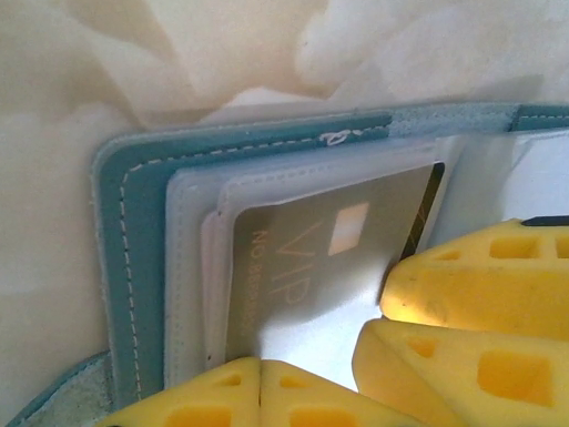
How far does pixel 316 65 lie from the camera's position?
7.5 centimetres

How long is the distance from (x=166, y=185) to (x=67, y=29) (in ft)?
0.081

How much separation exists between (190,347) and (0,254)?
3.6 centimetres

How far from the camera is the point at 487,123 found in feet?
0.371

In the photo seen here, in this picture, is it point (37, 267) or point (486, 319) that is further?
point (486, 319)

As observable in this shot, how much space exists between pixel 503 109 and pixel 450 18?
0.036 m

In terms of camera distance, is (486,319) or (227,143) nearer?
(227,143)

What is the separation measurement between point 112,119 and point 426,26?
0.204 ft

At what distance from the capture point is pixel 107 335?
7.7cm

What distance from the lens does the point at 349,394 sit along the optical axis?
0.074 meters

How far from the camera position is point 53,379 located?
0.244ft

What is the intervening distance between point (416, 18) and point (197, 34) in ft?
0.147

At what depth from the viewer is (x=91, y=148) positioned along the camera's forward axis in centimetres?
5.9

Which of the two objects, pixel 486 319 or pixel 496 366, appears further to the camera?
pixel 486 319

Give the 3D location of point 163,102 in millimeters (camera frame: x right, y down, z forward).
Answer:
(-17, -16, 62)

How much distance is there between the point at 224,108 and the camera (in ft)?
0.225

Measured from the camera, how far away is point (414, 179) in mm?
100

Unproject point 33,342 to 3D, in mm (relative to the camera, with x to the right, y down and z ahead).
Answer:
(-41, 21, 68)

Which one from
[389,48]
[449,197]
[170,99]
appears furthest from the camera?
[449,197]

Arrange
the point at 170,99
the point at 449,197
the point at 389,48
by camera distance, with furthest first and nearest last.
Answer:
the point at 449,197
the point at 389,48
the point at 170,99

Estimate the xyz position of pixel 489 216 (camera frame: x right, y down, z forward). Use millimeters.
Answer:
(60, 1, 131)

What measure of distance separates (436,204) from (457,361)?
0.049 m

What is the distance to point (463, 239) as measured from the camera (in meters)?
0.110
